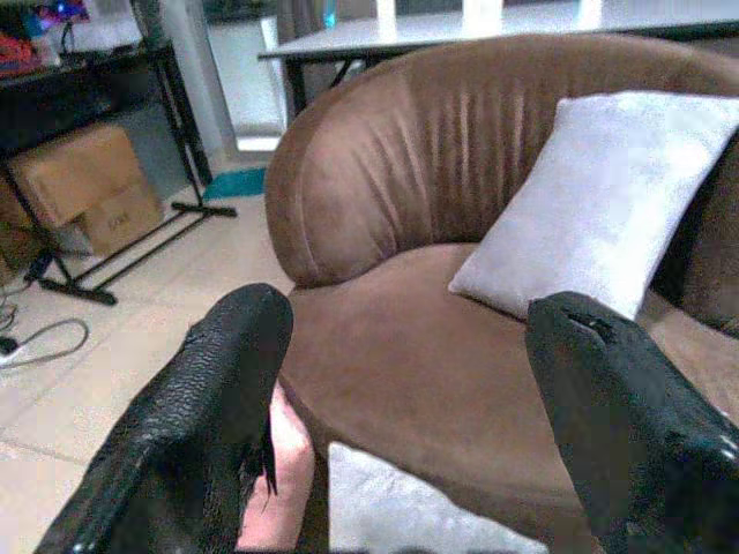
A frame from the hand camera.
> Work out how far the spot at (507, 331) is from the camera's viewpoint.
27.3 inches
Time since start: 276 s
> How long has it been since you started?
It has been 276 seconds since I started.
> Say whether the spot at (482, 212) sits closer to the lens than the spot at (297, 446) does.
no
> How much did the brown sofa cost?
I can't tell the sofa's price from a photo.
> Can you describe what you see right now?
I see my two black gripper fingers in front of a brown sofa with a light grey pillow on it, with tables, cardboard boxes and a tiled floor behind.
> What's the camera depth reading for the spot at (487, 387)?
24.4 inches
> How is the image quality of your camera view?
Somewhat grainy and soft.
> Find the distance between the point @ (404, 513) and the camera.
21.1 inches
